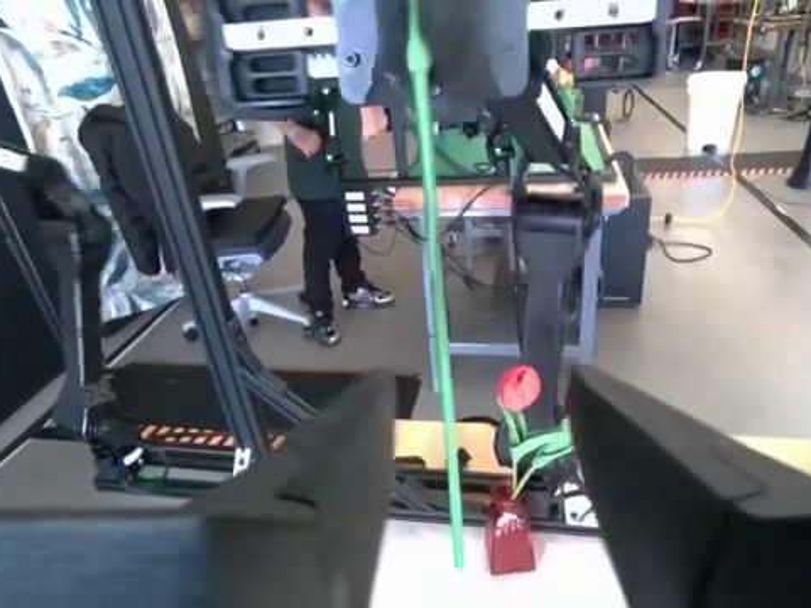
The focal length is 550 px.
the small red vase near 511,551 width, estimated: 47 mm
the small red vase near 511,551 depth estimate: 622 mm
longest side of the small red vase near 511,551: 98 mm
